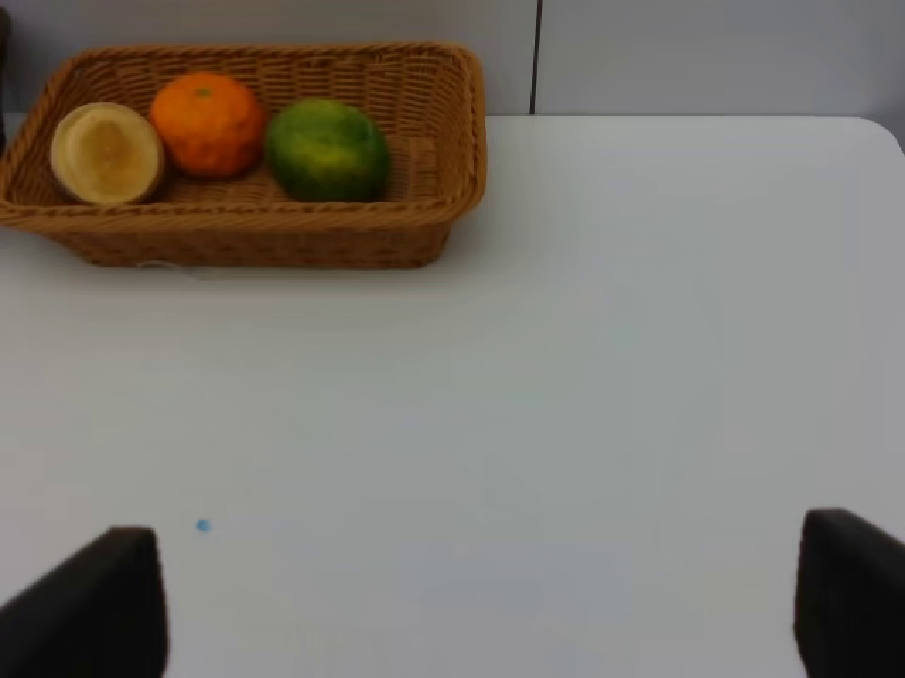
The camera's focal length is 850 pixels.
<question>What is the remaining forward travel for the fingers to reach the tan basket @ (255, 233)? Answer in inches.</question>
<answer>I'd say 15 in.</answer>
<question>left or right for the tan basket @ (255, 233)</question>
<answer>left</answer>
